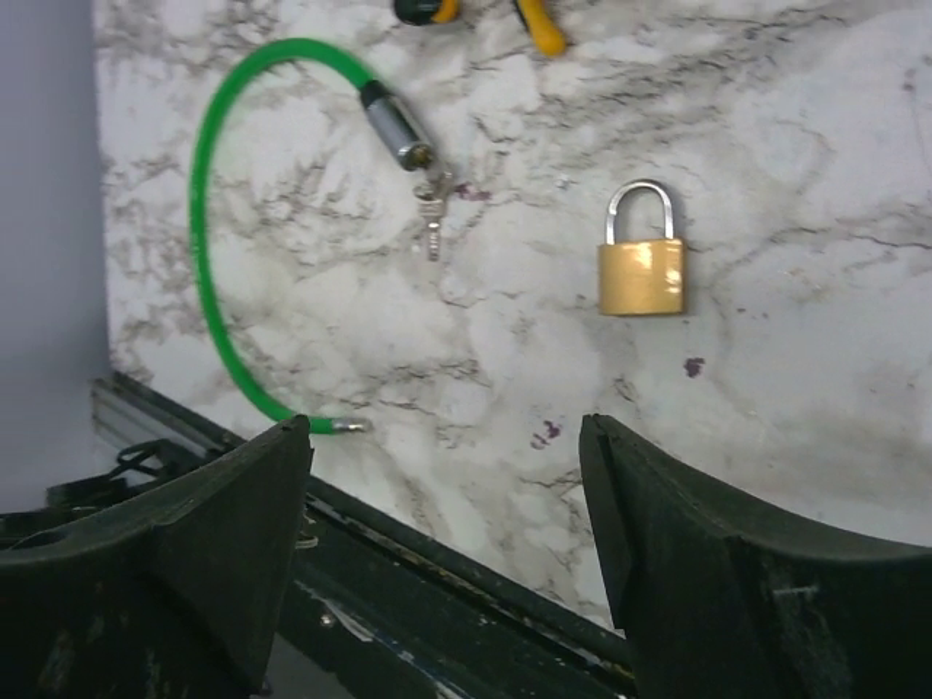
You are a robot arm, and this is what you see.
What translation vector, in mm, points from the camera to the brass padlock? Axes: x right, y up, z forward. (72, 31, 238)
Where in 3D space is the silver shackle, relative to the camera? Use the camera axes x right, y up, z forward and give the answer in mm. (70, 72, 243)
